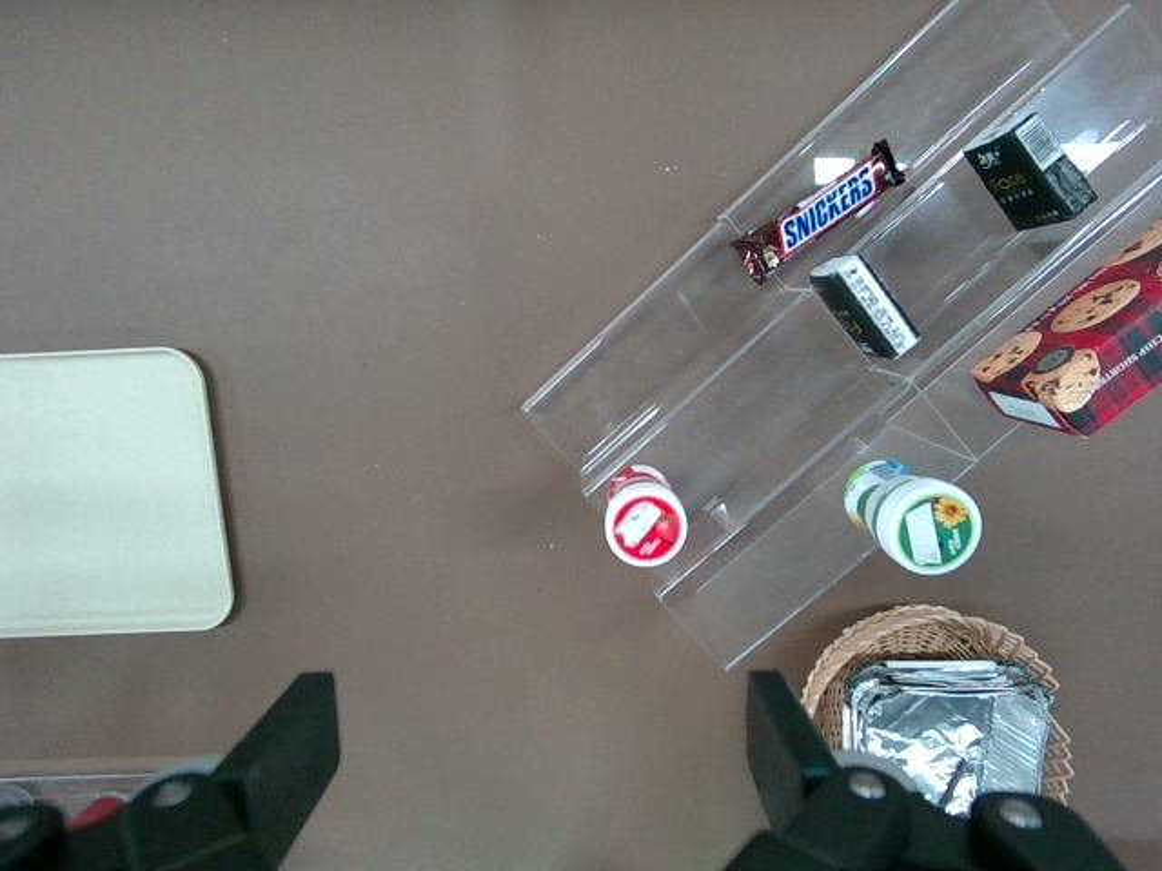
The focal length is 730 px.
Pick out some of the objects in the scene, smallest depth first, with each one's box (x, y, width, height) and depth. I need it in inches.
1. white green container: [844, 459, 138, 116]; 14.9 in
2. chocolate candy bar: [810, 256, 109, 103]; 17.1 in
3. white red container: [605, 465, 83, 103]; 17.6 in
4. chocolate candy bar: [732, 140, 172, 145]; 20.4 in
5. clear plastic tray: [525, 2, 637, 664]; 24.7 in
6. wicker basket: [803, 606, 270, 198]; 25.3 in

